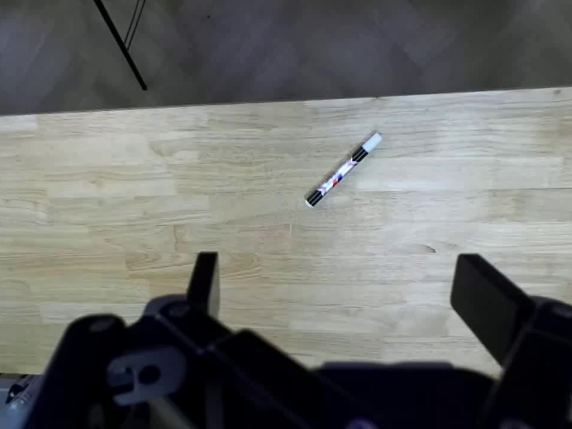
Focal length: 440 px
If I'm looking through this camera, how far away is the floor seen at (255,53)? Give it in cm.

127.3 cm

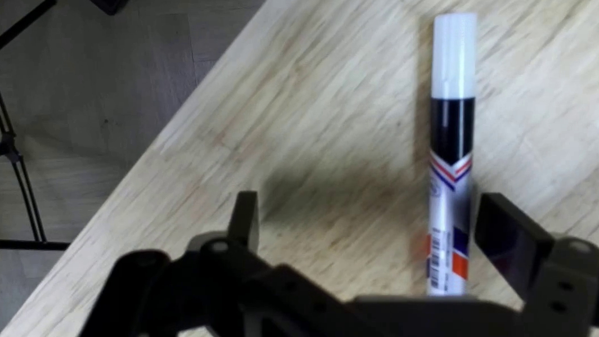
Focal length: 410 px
If I'm looking through this camera, how far away is the surface at (589,126)? Give it in cm.

16.1 cm

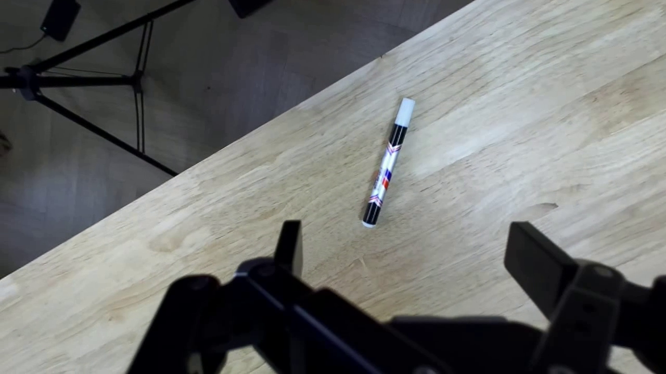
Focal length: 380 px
If I'm looking through this camera, how far away is the white cap seen at (405,111)? Give it in cm.

39.5 cm

